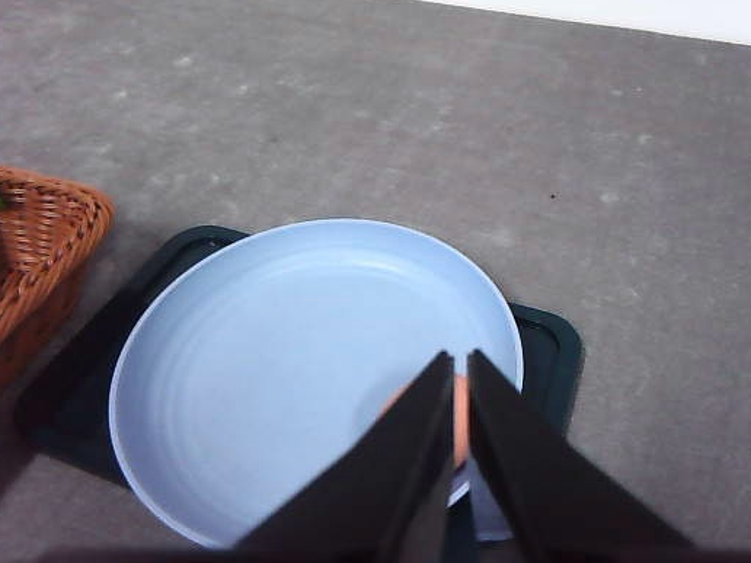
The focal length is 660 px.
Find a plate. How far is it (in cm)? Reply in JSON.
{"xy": [256, 370], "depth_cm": 35.2}
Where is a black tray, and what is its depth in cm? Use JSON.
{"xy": [61, 410], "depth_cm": 33.7}
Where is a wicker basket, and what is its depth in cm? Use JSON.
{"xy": [35, 243], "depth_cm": 39.9}
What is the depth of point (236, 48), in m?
0.643
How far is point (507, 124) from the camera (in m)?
0.549
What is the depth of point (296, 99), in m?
0.575
